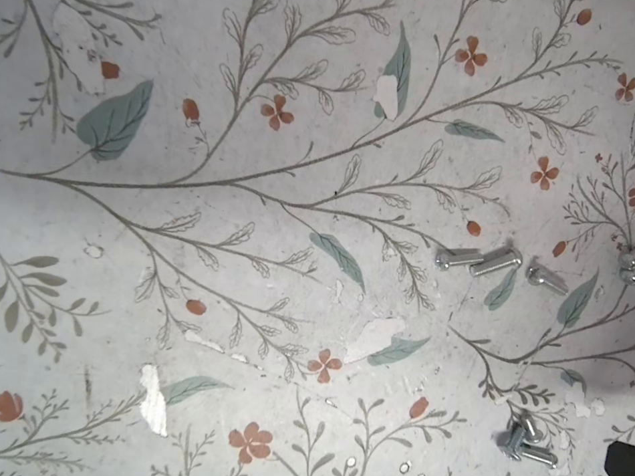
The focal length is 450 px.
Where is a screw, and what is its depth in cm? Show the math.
Pixel: (506, 258)
Endpoints: (472, 267), (520, 253)
Apparent span = √((520 - 472)² + (267 - 253)²) = 50 px
Actual span ≈ 2.3 cm
Depth = focal length · actual span / apparent span = 450 · 2.3 / 50 = 20.7 cm
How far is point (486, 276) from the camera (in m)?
0.214
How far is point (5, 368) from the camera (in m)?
0.171
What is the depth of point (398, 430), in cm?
21.8
